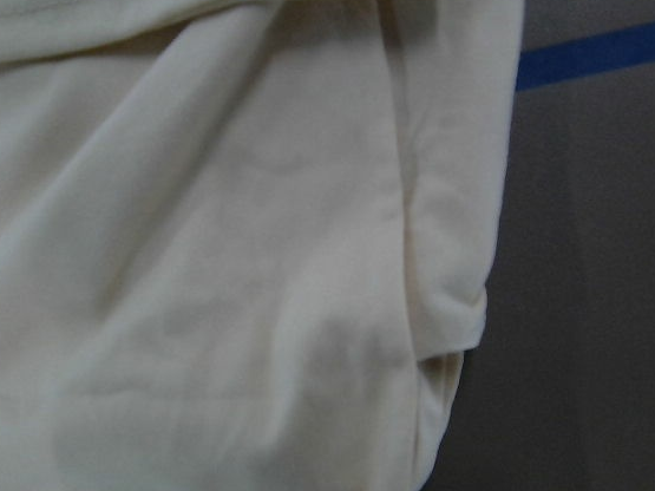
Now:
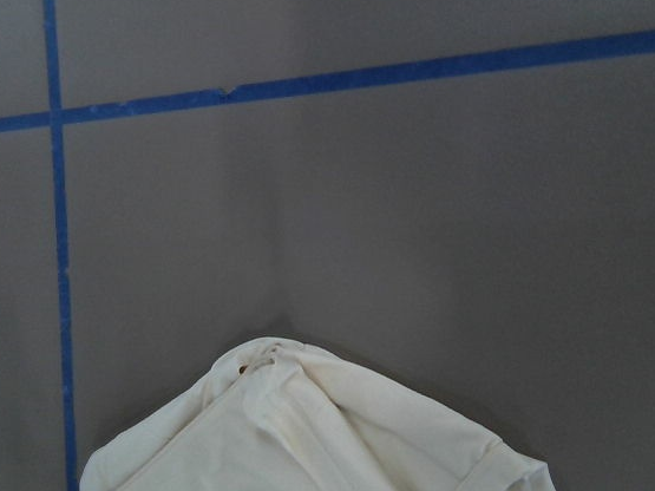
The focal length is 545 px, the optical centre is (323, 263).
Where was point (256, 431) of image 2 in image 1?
out of view
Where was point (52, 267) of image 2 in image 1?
out of view
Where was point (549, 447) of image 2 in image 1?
out of view
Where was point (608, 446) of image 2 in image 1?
out of view
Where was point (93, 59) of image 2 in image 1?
out of view
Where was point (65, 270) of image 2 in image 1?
out of view
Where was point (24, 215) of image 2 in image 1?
out of view
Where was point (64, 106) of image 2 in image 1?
out of view
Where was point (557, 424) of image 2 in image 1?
out of view
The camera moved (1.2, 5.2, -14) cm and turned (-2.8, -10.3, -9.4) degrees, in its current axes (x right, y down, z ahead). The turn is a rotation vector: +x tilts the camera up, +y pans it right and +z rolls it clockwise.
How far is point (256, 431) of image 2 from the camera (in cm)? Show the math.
Match in image 1: out of view, so can't triangulate
Estimated depth ~ 31.9 cm
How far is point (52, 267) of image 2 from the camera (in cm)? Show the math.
Match in image 1: out of view, so can't triangulate
Estimated depth ~ 37.3 cm
